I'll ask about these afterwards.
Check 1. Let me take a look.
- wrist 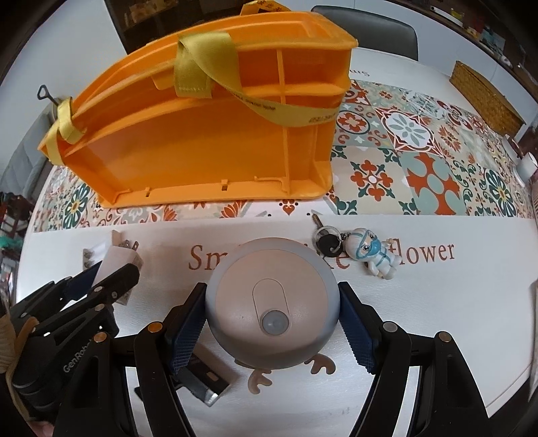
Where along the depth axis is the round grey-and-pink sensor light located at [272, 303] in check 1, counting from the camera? 9.0 centimetres
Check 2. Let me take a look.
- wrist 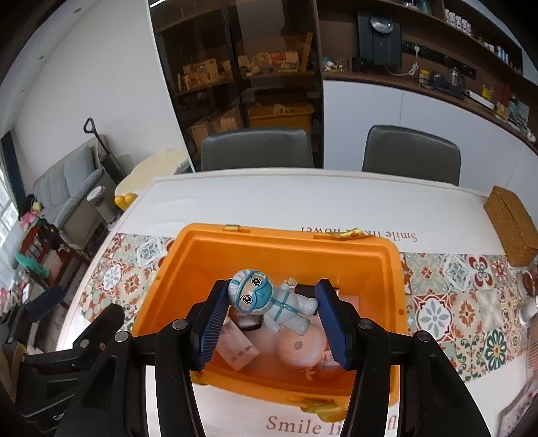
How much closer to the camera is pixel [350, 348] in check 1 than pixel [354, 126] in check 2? 71.4 centimetres
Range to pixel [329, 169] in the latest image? 104.8 centimetres
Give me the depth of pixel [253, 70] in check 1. 7.9 centimetres
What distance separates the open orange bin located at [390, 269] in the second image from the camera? 20.7 centimetres
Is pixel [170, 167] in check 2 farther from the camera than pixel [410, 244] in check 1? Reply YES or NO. YES
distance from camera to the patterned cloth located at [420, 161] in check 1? 20.5 centimetres
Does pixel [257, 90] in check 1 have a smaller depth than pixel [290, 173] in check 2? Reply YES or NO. YES
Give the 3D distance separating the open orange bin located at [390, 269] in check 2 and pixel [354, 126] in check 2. 89.2 centimetres
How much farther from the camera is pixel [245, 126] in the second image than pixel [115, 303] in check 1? 89.4 centimetres
